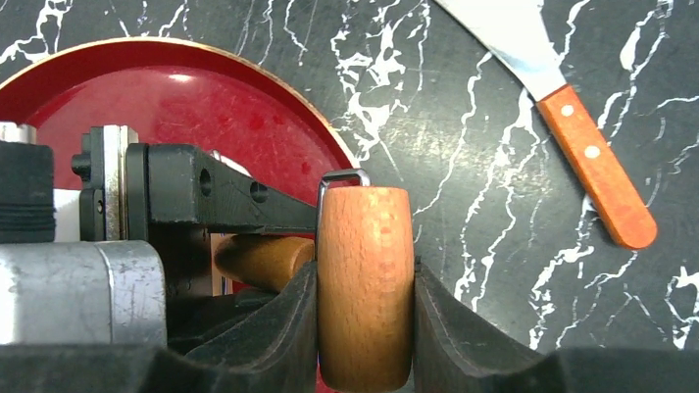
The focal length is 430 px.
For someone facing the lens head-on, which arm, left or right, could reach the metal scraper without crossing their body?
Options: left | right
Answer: left
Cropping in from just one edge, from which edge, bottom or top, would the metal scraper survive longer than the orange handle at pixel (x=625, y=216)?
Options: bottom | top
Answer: bottom
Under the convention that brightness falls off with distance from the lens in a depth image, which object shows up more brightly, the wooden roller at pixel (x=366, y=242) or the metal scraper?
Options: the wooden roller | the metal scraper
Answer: the wooden roller
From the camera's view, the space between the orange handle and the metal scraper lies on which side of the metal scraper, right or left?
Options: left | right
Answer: right
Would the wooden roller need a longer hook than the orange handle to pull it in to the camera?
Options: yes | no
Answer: no
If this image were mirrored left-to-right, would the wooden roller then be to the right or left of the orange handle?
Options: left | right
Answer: right
